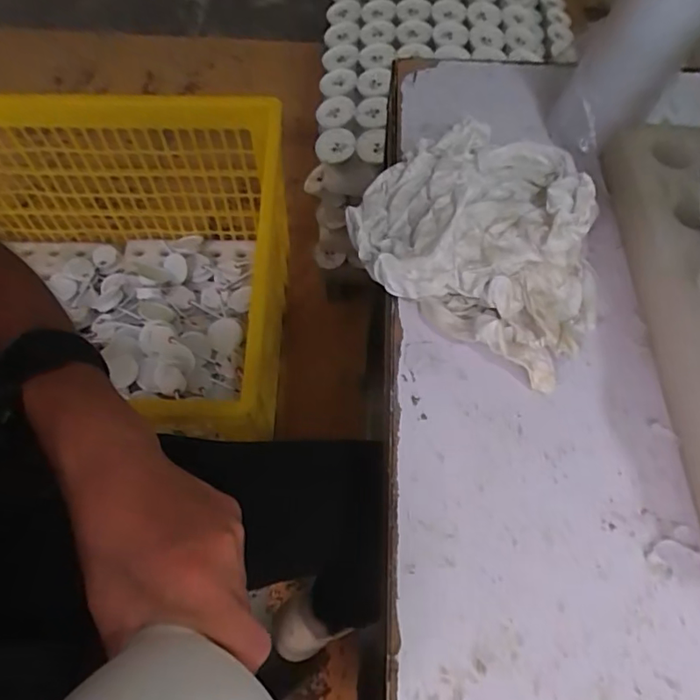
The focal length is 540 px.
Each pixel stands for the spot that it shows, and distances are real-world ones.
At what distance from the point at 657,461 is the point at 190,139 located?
3.141 feet

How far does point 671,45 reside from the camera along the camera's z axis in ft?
1.221

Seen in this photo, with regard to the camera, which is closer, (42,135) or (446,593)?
(446,593)

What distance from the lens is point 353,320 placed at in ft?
3.946

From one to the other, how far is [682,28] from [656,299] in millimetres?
180

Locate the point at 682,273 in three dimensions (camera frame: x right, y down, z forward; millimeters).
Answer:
(230, -53, 372)

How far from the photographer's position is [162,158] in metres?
1.058

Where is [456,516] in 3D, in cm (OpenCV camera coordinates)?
(6.5, 10.1, 32.8)

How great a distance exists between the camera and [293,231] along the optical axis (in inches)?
55.63

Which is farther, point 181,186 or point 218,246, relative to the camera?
point 218,246

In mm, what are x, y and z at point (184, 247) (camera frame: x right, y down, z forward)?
(-374, -231, 1218)

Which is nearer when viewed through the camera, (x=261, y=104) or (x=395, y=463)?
(x=395, y=463)

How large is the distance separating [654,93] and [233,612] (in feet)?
1.491

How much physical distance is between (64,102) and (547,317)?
37.17 inches

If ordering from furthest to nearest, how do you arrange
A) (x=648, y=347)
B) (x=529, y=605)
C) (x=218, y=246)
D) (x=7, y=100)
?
(x=218, y=246) > (x=7, y=100) > (x=648, y=347) > (x=529, y=605)

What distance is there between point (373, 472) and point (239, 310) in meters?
0.761

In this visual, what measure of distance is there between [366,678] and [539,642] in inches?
23.67

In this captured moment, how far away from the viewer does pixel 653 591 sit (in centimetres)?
30.8

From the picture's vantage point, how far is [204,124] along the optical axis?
0.975 metres

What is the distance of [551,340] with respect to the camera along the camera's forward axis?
1.148 ft

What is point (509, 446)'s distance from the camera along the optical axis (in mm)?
348

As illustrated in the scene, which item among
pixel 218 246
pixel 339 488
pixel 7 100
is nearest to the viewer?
pixel 339 488

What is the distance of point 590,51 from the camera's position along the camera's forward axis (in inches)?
17.06
